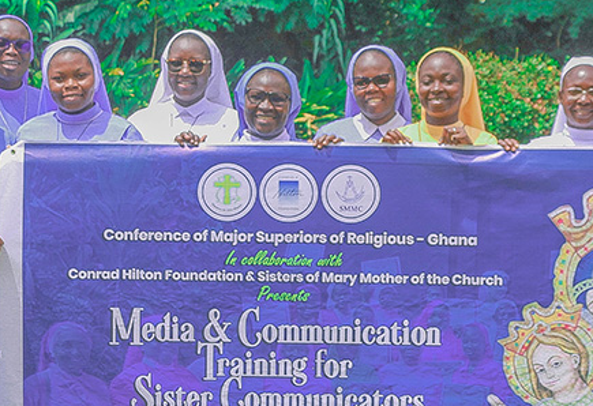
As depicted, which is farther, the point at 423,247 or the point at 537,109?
the point at 537,109

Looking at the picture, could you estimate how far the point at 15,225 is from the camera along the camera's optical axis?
548 centimetres

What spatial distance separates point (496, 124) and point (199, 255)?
24.7 feet

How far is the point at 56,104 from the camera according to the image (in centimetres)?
603

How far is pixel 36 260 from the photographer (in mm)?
5478

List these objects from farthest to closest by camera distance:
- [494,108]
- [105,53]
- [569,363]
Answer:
[105,53] → [494,108] → [569,363]

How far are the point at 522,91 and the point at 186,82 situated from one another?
6792 millimetres

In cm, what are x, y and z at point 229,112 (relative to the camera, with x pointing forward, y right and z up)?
(651, -34, 47)

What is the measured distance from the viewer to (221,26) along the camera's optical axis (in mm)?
14706

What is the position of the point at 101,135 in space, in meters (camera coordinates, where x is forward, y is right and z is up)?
(5.85, -0.90, 0.31)

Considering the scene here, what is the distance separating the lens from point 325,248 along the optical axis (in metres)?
5.30

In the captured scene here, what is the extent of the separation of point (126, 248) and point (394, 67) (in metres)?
1.56

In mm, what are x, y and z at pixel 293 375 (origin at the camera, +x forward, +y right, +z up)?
(5324, -12, -743)

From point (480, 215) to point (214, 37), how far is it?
1026 centimetres

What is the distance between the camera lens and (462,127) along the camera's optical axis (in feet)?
17.7

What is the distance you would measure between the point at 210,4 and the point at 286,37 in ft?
5.33

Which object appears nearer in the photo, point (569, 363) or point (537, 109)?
point (569, 363)

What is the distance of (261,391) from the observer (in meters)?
5.34

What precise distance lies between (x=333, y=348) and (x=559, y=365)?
966mm

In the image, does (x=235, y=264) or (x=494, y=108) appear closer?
(x=235, y=264)

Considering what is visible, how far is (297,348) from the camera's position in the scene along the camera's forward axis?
5.33 m

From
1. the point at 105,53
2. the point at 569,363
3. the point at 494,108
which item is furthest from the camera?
the point at 105,53

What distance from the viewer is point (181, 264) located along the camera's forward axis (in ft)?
17.7
